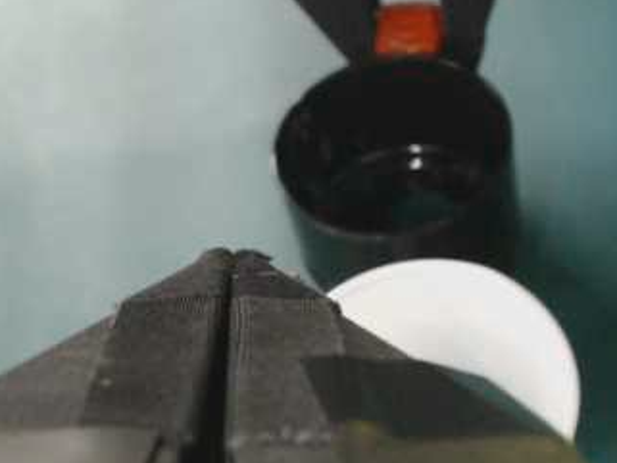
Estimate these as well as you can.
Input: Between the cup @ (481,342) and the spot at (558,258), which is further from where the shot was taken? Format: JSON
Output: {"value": "spot at (558,258)"}
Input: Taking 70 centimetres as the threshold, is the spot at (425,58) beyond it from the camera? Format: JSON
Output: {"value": false}
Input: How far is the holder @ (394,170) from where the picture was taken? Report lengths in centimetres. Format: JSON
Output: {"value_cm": 40.6}
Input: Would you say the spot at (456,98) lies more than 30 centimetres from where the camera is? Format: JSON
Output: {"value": true}
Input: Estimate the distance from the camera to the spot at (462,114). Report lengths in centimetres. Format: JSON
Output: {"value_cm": 38.4}
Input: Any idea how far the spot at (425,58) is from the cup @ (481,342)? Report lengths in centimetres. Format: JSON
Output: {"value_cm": 9.5}
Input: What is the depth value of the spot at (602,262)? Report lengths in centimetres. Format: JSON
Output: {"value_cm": 40.0}
